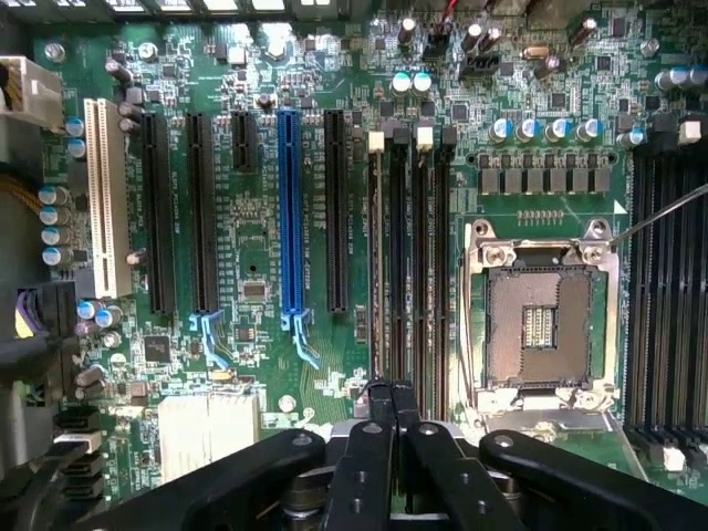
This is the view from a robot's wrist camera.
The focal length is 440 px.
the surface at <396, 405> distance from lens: 5 inches
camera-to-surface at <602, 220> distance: 8 inches
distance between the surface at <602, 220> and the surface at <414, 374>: 4 inches
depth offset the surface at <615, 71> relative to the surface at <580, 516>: 4 inches
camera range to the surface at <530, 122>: 8 inches
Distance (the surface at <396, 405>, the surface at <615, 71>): 7 inches
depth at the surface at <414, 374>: 8 inches
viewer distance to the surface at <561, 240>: 8 inches
